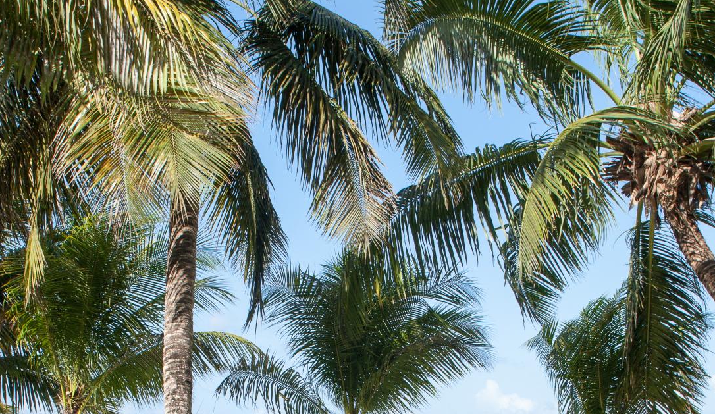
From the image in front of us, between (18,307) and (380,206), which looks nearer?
(380,206)

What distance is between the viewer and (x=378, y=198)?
34.4 feet

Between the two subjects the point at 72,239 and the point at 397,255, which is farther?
the point at 72,239

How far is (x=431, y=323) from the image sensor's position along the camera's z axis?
1806 centimetres

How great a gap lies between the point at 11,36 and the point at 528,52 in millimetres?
5843

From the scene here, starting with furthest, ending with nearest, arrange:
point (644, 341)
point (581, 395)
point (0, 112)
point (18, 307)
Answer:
point (581, 395) > point (18, 307) > point (644, 341) > point (0, 112)

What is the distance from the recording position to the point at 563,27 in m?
11.0

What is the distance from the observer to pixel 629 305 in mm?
11553

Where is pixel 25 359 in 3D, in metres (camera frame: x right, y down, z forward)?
(-5.55, 2.54, 17.42)

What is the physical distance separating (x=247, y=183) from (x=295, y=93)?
1094 mm

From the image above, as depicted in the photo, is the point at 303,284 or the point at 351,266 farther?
the point at 303,284

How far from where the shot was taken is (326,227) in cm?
1055

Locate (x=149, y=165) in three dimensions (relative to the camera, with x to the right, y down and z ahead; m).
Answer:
(-1.67, -0.34, 8.28)

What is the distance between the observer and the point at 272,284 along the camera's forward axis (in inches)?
710

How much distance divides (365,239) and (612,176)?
276cm

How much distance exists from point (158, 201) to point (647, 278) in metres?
5.64

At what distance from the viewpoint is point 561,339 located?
17.9m

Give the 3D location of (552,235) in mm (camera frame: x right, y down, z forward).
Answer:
(2075, 291, 11236)

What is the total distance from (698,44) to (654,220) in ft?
6.22

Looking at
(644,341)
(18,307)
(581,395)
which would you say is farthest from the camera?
(581,395)

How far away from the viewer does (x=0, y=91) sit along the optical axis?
9.54 metres

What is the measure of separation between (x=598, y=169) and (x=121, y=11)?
6427mm

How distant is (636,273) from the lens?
11301mm
